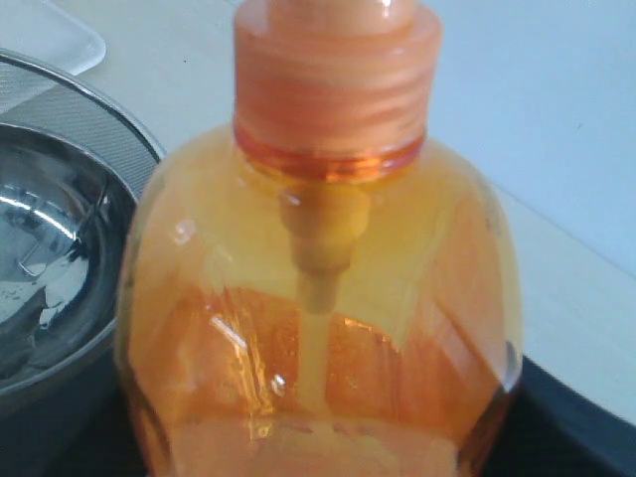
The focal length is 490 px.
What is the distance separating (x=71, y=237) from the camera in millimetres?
236

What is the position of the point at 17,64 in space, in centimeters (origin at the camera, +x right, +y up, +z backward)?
(-15.9, 8.2, -26.3)

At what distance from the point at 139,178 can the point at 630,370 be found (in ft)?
1.43

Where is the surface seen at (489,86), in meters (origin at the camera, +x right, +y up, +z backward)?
(0.169, 0.128, -0.483)

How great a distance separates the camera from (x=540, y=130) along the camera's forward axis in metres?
0.48

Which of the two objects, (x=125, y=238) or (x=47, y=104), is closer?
(x=125, y=238)

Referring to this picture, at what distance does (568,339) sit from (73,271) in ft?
1.29

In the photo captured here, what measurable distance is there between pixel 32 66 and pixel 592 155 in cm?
47.0

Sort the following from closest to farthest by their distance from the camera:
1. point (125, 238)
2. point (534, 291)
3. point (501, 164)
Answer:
point (125, 238)
point (534, 291)
point (501, 164)

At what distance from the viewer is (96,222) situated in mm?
237

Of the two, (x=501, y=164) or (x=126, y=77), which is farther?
(x=501, y=164)

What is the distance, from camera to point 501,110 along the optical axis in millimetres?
491

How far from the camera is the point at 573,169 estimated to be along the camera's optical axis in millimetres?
495

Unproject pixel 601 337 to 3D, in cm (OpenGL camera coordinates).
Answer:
(25.7, -10.8, -44.7)

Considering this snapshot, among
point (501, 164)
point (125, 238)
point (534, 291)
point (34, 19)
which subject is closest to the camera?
point (125, 238)

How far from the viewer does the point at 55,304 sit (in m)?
0.23

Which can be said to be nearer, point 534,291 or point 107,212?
point 107,212

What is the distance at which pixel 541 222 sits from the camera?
0.54m

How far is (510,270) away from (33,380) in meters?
0.40

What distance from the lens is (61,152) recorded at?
237mm

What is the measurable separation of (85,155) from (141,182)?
29mm

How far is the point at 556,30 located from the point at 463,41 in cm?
8.0

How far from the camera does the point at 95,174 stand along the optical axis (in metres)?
0.24
